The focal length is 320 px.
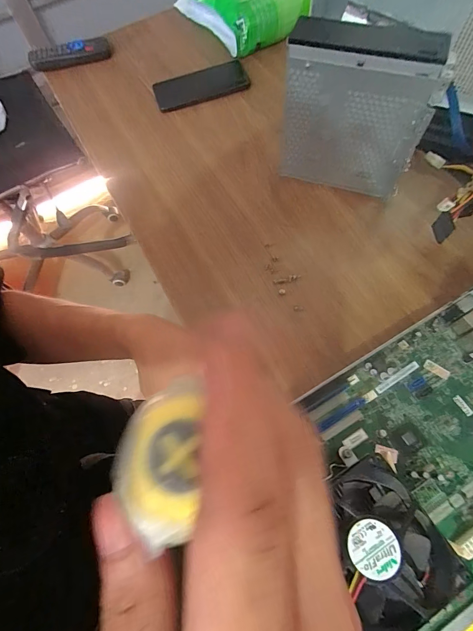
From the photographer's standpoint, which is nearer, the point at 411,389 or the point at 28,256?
the point at 411,389

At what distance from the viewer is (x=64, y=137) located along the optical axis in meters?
0.81

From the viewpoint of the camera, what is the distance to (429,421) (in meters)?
0.32

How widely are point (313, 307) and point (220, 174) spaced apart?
239 mm

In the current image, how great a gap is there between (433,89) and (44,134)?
90.8cm

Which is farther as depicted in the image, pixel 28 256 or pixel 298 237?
pixel 28 256

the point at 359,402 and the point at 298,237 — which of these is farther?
the point at 298,237

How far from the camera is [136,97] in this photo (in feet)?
1.73

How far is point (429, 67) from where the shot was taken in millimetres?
298

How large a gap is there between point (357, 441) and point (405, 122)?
0.34 m

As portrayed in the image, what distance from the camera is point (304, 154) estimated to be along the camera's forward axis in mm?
419

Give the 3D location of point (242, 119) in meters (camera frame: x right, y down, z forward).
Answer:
(0.009, -0.309, 0.504)

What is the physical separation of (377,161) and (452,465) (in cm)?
34.2

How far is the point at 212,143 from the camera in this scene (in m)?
0.49

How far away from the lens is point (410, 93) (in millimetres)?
321

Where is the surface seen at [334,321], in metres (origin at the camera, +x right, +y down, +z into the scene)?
(0.114, 0.007, 0.371)

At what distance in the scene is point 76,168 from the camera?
83.1 cm

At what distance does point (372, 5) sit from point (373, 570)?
0.62 m

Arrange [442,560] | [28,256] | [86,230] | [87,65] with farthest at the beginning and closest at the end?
[86,230] > [28,256] > [87,65] > [442,560]

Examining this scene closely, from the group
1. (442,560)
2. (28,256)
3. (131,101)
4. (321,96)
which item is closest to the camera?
(442,560)

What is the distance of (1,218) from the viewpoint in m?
1.27

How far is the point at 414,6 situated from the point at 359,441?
53.8 cm

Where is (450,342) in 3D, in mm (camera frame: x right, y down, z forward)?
(232, 29, 347)
